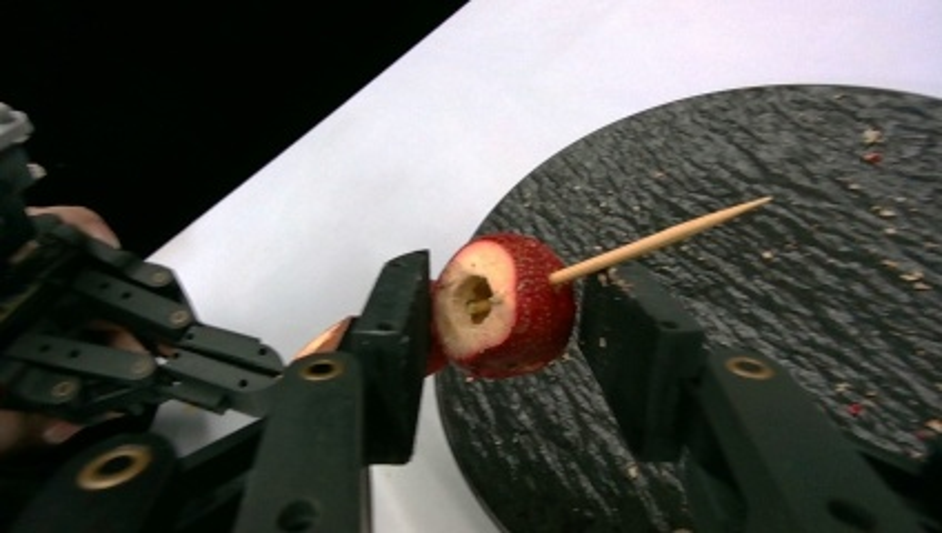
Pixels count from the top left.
(1) Tell me: the small red fruit seen at column 500, row 312 or the round black plate, which is nearer the camera?
Solution: small red fruit
(2) Would you mind estimating how wide the small red fruit seen at column 500, row 312 is in m?
Solution: 0.029
(3) What's the distance between the round black plate seen at column 805, row 283 and the small red fruit seen at column 500, row 312 in m?
Solution: 0.126
